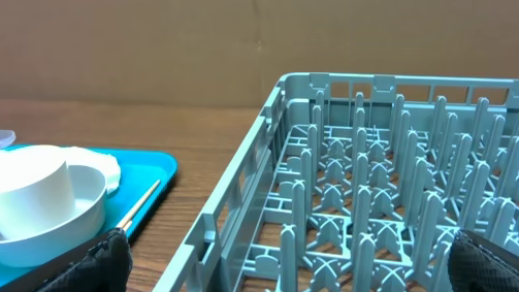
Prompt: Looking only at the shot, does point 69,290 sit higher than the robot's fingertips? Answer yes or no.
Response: No.

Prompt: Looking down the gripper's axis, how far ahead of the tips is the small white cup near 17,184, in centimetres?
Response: 16.1 centimetres ahead.

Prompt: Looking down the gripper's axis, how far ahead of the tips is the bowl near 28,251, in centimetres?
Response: 14.2 centimetres ahead.

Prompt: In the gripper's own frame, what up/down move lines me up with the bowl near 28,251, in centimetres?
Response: Go 14.8 centimetres down.

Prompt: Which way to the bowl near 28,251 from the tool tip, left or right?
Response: Left, no doubt.

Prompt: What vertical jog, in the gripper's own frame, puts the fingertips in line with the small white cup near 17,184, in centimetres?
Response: Shift 9.2 centimetres down.

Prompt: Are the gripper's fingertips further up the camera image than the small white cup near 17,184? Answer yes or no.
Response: No.

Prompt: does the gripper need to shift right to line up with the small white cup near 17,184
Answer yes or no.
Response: no

